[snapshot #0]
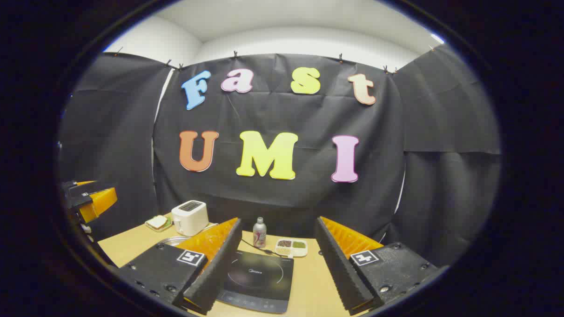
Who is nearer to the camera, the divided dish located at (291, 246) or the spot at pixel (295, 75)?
the divided dish located at (291, 246)
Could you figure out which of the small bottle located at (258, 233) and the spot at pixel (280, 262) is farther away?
the small bottle located at (258, 233)
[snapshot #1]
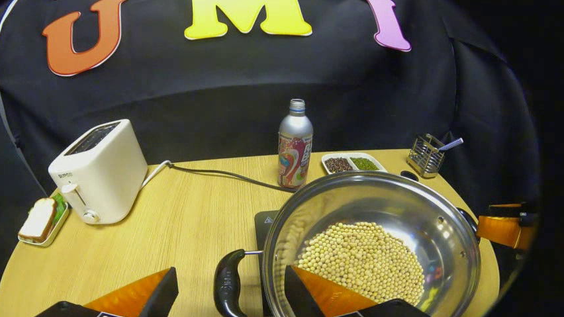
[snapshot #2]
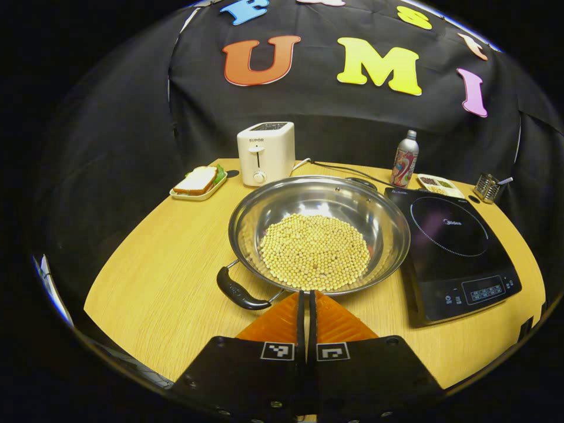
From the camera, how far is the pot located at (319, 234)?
roughly 30.5 centimeters
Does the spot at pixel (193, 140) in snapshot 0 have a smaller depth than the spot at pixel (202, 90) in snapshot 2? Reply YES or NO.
NO
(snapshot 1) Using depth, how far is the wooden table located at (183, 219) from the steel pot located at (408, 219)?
roughly 36.9 centimeters
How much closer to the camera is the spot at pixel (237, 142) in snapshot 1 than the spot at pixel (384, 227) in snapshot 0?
16.8 centimeters
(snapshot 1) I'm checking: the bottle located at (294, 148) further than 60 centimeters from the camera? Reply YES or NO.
NO
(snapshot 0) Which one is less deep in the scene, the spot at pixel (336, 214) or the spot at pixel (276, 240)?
the spot at pixel (276, 240)
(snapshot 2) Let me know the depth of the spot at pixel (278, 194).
roughly 33.7 centimeters
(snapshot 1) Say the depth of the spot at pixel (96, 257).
roughly 21.5 centimeters
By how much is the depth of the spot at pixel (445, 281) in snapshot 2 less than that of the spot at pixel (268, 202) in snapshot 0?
72.3 centimeters
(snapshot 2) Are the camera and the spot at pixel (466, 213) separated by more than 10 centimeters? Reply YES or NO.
YES
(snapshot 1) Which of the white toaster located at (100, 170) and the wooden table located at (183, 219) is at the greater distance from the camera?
the wooden table
